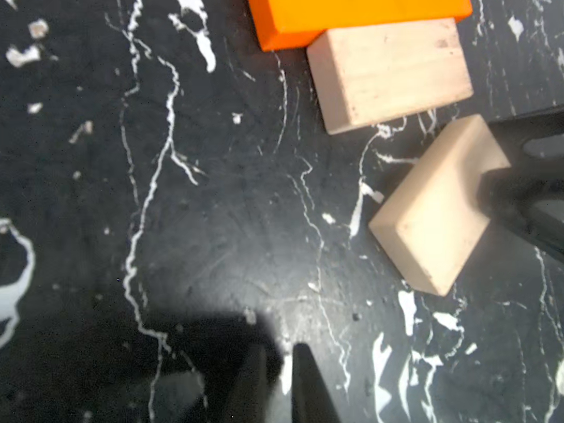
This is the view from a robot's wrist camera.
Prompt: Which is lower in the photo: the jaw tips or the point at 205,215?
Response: In the photo, the jaw tips appear lower than the point at 205,215.

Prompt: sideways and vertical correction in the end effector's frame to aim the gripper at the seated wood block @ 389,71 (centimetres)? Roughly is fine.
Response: The alignment correction needed for the seated wood block @ 389,71 in the tool frame is 3 cm to the right and 6 cm up.

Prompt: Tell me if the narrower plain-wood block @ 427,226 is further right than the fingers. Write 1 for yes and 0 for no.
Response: 1

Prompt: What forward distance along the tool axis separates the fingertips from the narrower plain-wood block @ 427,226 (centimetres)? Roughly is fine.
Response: I'd say 3 cm.

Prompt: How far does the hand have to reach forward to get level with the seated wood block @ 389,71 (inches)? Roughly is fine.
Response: About 2 in.

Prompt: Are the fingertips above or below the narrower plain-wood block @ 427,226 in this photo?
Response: In the photo, the fingertips are below the narrower plain-wood block @ 427,226.

